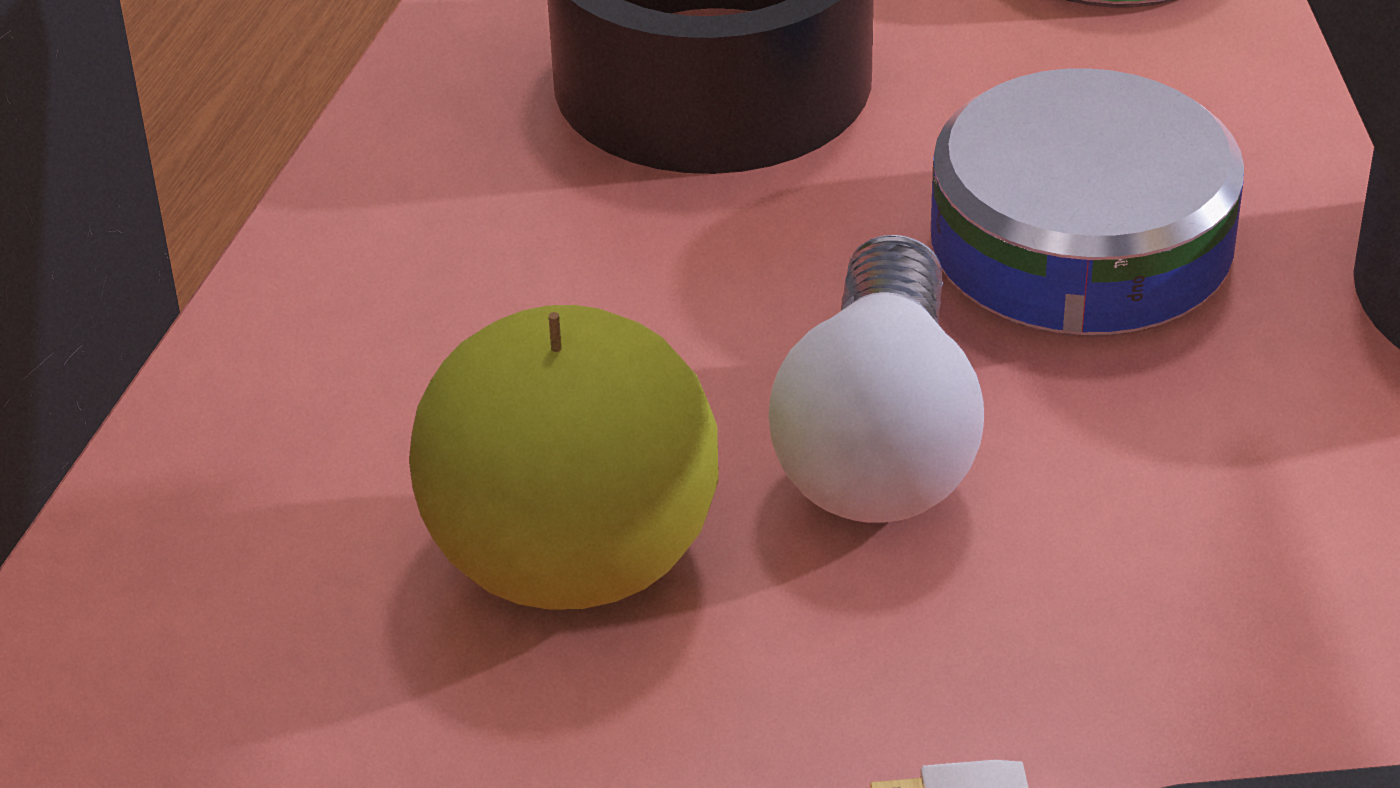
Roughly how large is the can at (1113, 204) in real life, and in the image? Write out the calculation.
True size ≈ 8.3 cm
Edges: (932, 188), (1238, 216)
Apparent size = √((1238 - 932)² + (216 - 188)²) = 307 px
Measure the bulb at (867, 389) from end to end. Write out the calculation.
True size ≈ 5.5 cm
Edges: (841, 306), (909, 517)
Apparent size = √((909 - 841)² + (517 - 306)²) = 222 px
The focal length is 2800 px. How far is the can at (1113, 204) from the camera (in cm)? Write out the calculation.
Depth = focal length × true size / apparent size = 2800 × 8.3 / 307 = 75.7 cm
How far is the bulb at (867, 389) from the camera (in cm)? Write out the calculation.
Depth = focal length × true size / apparent size = 2800 × 5.5 / 222 = 69.4 cm
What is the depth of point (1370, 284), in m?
0.762
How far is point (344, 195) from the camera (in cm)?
82.1
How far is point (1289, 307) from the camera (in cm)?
77.2
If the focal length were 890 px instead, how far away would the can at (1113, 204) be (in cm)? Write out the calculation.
Depth = focal length × true size / apparent size = 890 × 8.3 / 307 = 24.1 cm
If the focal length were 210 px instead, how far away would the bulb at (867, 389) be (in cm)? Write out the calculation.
Depth = focal length × true size / apparent size = 210 × 5.5 / 222 = 5.2 cm
